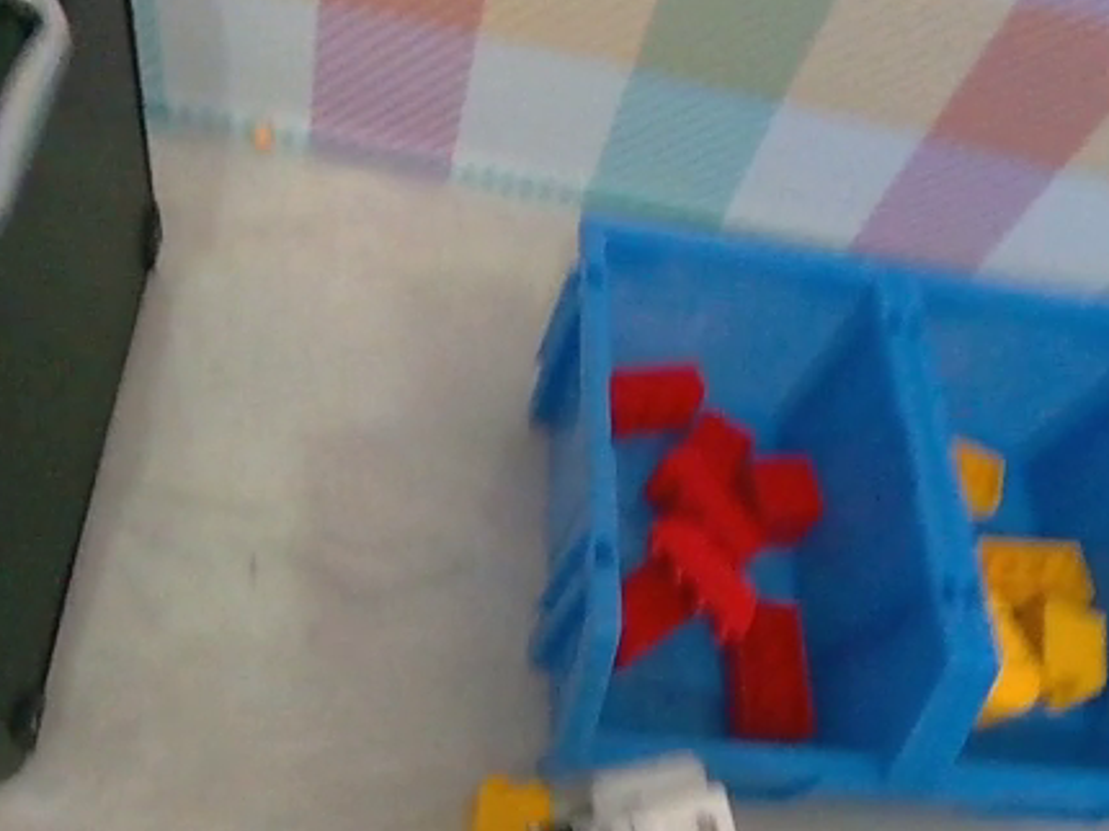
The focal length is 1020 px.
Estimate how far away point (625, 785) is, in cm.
27.8
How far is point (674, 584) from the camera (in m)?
0.47
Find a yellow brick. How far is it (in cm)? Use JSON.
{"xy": [514, 811], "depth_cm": 41.3}
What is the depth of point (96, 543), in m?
0.47
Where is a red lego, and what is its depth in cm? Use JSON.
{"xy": [772, 698], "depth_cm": 46.2}
